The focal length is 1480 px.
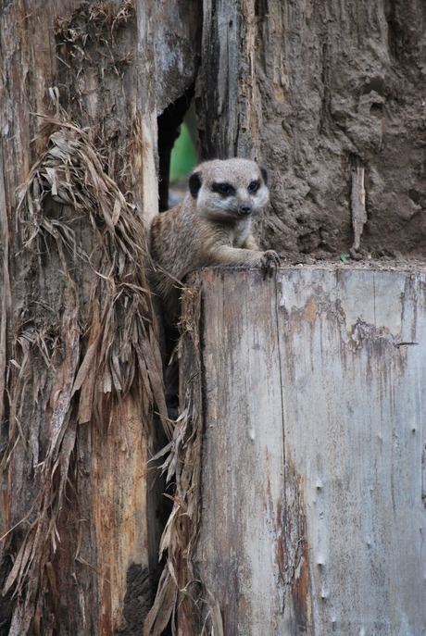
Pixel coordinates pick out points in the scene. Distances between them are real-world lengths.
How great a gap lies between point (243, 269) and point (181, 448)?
4.06ft

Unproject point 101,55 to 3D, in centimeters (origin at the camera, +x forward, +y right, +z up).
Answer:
(951, -72, 169)

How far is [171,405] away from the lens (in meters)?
11.1

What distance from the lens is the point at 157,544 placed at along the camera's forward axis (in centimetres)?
946

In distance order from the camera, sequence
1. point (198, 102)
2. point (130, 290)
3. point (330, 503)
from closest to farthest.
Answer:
point (330, 503), point (130, 290), point (198, 102)

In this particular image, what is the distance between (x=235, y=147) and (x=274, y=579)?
3889 mm

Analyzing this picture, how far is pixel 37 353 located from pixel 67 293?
425 millimetres

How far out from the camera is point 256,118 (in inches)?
428

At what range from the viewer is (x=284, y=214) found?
36.9 feet

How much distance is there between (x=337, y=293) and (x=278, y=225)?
3.31m

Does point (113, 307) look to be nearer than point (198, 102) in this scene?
Yes

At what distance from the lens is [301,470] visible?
26.4 ft

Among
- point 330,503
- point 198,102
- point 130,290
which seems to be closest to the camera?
point 330,503

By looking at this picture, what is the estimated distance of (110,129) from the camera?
31.2ft

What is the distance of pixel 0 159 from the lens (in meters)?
9.52

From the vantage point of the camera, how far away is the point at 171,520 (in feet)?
28.7

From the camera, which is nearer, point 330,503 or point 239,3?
point 330,503

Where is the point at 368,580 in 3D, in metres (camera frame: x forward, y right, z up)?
(7.91, 0.83, -1.40)

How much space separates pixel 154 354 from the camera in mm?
9477

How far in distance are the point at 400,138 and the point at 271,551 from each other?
438 centimetres

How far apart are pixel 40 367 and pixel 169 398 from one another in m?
1.98

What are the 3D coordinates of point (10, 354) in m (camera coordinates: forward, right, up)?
(9.46, -1.29, -0.23)

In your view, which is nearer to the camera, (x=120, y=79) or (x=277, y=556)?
(x=277, y=556)
